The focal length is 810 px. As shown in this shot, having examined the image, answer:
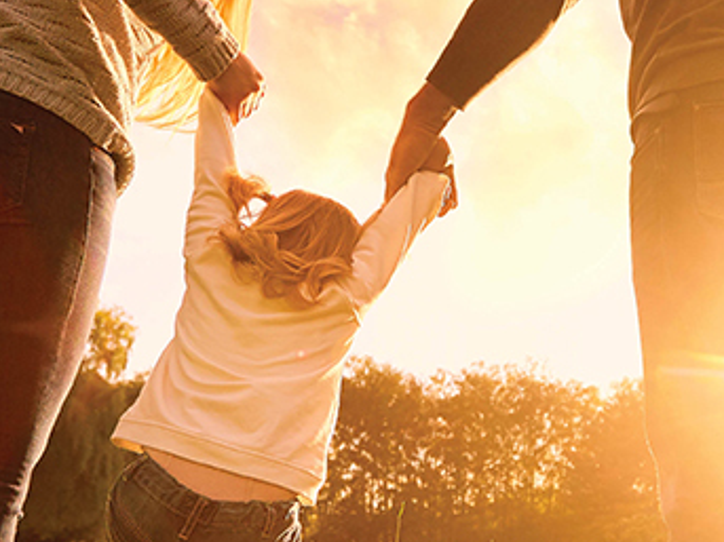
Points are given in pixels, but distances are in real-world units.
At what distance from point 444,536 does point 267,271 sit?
1977 centimetres

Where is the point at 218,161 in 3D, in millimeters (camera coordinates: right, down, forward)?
(-391, -321, 2407)

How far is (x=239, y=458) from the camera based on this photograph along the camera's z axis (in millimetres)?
2149

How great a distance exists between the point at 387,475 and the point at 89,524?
897 centimetres

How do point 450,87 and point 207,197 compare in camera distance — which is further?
point 207,197

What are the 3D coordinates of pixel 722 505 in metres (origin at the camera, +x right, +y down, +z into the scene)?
(0.65, 0.42, 1.40)

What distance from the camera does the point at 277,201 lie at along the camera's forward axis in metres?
2.54

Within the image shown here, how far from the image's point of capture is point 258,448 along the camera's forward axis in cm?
217

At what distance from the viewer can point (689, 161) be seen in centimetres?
156

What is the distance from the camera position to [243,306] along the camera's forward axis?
7.74ft

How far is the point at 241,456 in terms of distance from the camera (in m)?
2.15

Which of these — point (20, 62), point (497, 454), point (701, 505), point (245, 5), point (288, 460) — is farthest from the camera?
point (497, 454)

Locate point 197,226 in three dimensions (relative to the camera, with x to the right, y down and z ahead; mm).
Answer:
(-457, -137, 2471)

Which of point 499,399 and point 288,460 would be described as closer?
point 288,460

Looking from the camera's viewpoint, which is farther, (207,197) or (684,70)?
(207,197)

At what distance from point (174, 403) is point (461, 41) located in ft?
3.94

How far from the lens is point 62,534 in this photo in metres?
17.7

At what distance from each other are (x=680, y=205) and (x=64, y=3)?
4.55 ft

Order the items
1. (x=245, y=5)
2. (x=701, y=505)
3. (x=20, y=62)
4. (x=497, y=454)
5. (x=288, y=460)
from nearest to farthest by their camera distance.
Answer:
(x=701, y=505) < (x=20, y=62) < (x=288, y=460) < (x=245, y=5) < (x=497, y=454)

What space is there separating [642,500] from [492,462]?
4.93m

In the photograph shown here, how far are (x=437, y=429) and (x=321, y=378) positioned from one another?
2383 cm

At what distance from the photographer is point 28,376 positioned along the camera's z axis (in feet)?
5.48

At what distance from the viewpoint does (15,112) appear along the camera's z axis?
65.9 inches
